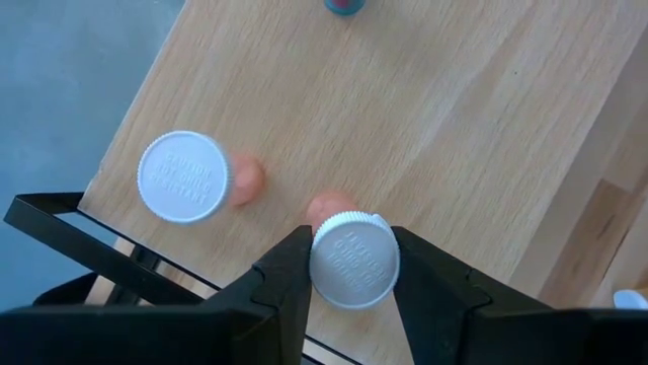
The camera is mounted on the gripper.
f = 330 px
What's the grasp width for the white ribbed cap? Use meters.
0.025 m.

